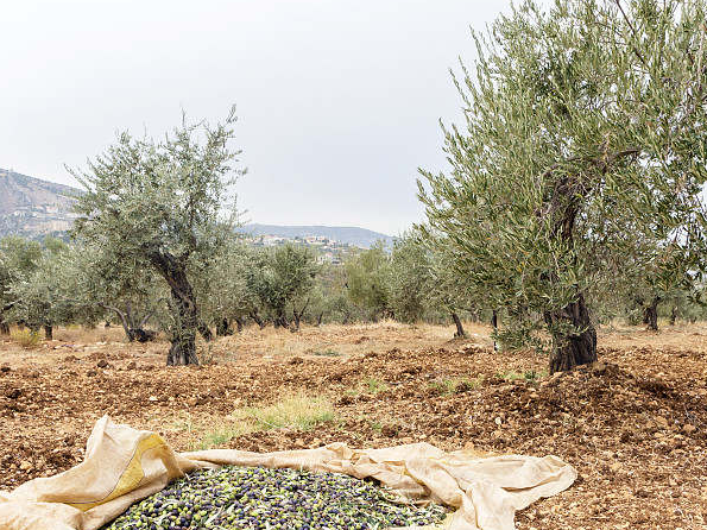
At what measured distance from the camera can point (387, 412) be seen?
28.8ft

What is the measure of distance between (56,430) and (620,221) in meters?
8.29

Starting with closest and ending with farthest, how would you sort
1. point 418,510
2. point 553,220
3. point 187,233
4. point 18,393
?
point 418,510 → point 553,220 → point 18,393 → point 187,233

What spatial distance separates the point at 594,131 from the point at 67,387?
9938mm

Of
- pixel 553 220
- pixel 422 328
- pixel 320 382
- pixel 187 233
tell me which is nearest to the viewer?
pixel 553 220

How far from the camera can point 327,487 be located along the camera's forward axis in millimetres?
5062

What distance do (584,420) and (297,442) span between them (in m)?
3.95

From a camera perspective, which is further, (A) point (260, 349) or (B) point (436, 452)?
(A) point (260, 349)

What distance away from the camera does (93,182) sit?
14.3 meters

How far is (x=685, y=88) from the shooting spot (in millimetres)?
6246

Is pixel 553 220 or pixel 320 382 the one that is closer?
pixel 553 220

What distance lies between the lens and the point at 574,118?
712 centimetres

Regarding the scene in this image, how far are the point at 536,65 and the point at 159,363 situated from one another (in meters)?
13.8

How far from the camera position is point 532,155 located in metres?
7.34

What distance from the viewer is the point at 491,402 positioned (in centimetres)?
847

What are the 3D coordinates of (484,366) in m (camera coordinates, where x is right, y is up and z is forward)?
(3.08, -2.39, 12.52)

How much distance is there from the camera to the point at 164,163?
1473 cm

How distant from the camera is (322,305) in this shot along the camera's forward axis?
125 ft

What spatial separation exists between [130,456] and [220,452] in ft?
3.44

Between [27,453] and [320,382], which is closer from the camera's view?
[27,453]

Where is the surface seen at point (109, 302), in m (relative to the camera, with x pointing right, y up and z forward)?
(-6.69, -1.04, 15.16)

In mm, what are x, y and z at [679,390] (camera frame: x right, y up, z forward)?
(5265, -2029, 8442)

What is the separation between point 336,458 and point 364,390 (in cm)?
436
